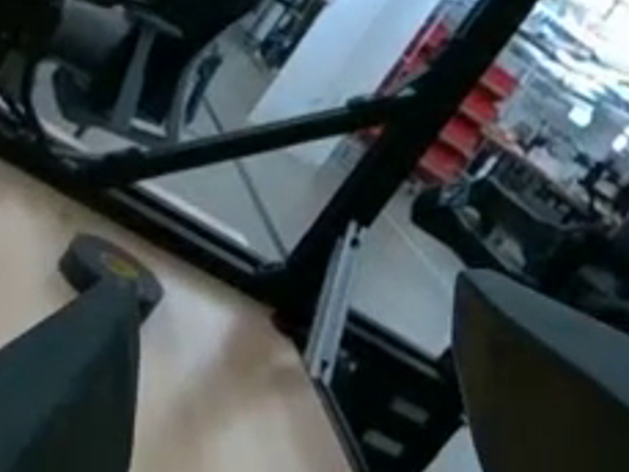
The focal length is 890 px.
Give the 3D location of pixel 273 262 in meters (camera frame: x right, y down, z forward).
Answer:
(-0.042, 0.024, 0.853)

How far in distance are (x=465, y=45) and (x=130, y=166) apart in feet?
1.026

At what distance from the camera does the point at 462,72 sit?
80.1cm

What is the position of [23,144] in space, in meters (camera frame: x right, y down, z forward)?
(-0.246, -0.077, 0.725)

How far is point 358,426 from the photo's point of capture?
2.975 feet

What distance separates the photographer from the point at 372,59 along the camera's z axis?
5.281m

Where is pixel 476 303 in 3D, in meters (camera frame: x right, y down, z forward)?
(0.017, 0.007, 0.100)

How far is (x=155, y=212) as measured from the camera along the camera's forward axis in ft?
2.592

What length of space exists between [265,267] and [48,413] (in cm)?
76.3

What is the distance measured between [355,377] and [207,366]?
28.5cm

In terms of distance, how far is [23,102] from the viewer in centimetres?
74.4

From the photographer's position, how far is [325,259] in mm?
830

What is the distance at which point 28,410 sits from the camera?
0.069 metres

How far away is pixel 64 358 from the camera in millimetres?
79

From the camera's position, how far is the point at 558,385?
0.082 m
